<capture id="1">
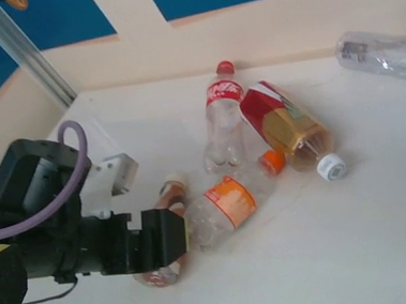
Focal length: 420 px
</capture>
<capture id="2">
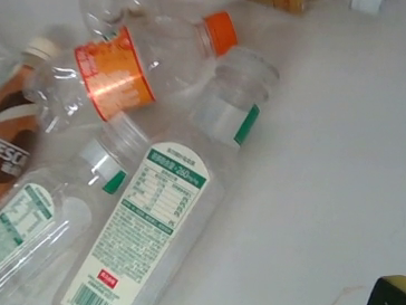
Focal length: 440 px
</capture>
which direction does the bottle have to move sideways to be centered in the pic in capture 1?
left
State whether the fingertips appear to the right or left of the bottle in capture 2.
right
